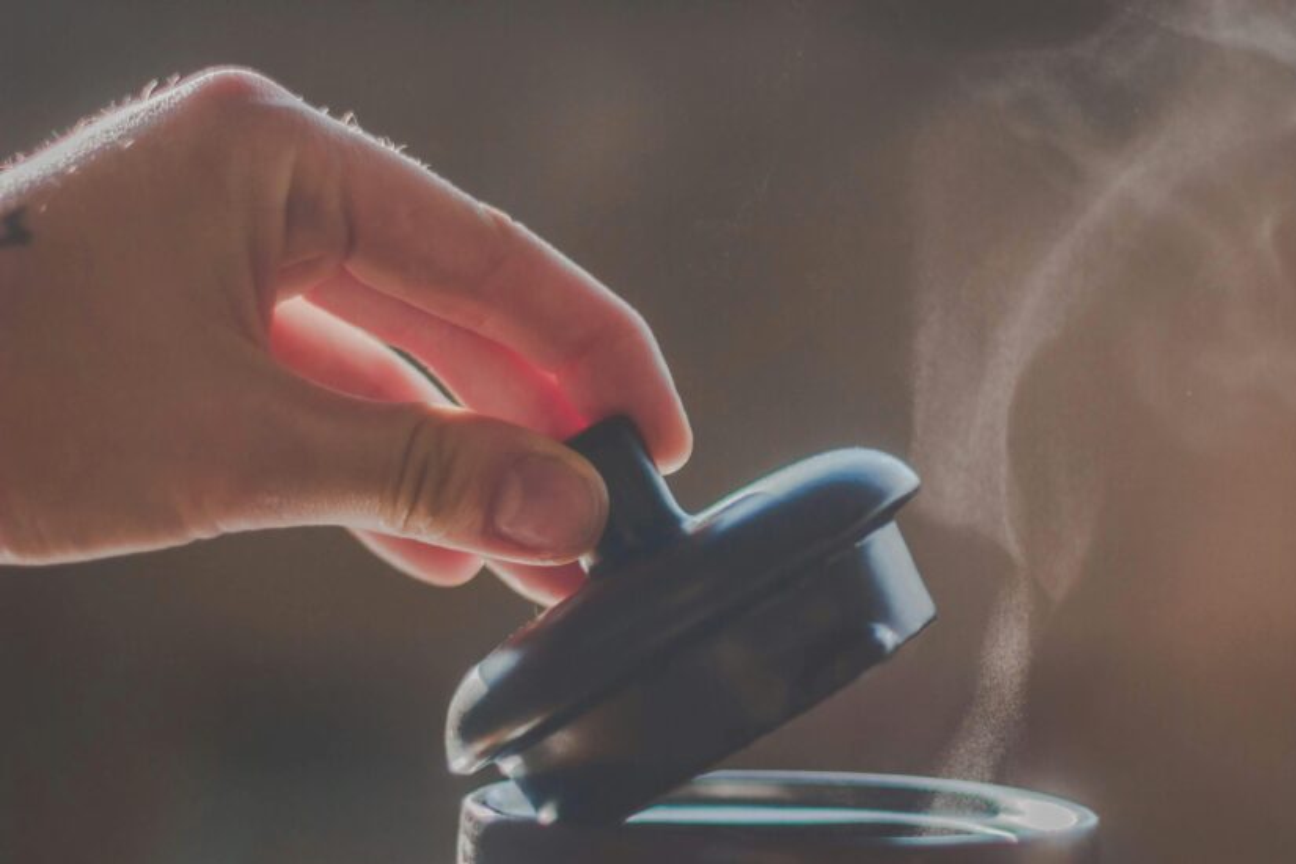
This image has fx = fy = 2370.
Which of these two is the bigger thing: the pot lid seen at [693, 629], the lid knob? the pot lid
